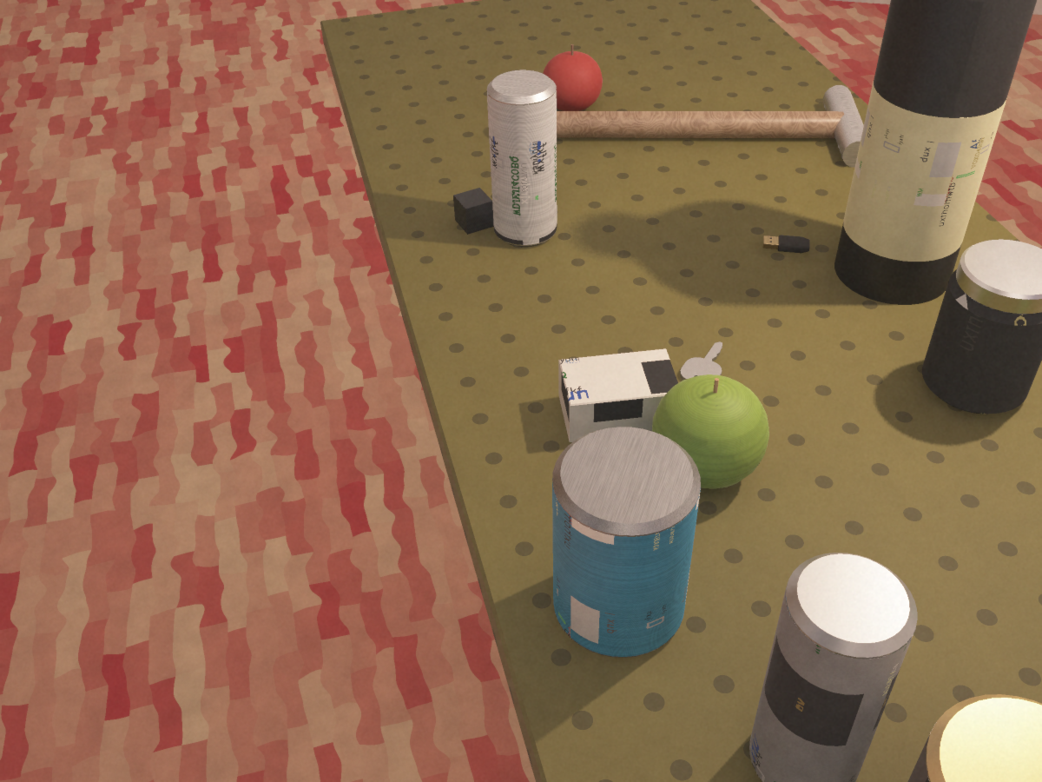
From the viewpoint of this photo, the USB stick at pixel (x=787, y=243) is 83.9 centimetres away.
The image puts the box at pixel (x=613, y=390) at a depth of 67.3 centimetres.
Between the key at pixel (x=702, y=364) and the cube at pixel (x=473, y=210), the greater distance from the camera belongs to the cube.
